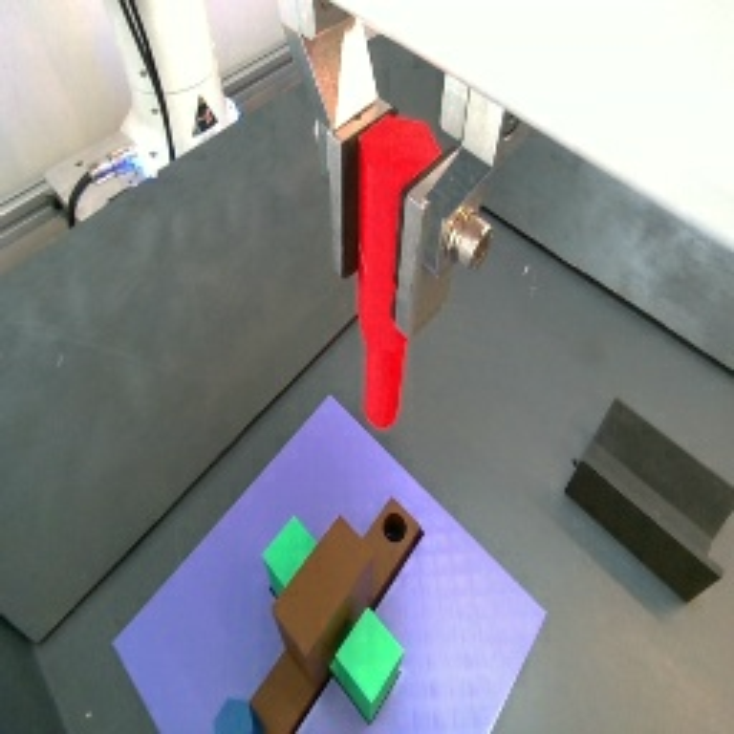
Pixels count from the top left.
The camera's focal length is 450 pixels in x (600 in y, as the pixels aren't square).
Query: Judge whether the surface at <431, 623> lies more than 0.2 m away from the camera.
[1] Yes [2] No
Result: [1] Yes
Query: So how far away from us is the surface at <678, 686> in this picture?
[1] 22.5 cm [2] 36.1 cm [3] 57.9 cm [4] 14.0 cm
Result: [2] 36.1 cm
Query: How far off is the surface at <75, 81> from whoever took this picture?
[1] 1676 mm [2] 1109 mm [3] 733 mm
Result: [3] 733 mm
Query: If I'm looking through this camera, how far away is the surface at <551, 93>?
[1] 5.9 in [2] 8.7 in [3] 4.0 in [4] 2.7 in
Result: [4] 2.7 in
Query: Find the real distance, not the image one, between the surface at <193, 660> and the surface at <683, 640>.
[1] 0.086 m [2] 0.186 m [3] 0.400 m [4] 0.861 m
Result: [3] 0.400 m
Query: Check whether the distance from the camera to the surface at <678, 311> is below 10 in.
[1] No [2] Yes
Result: [1] No
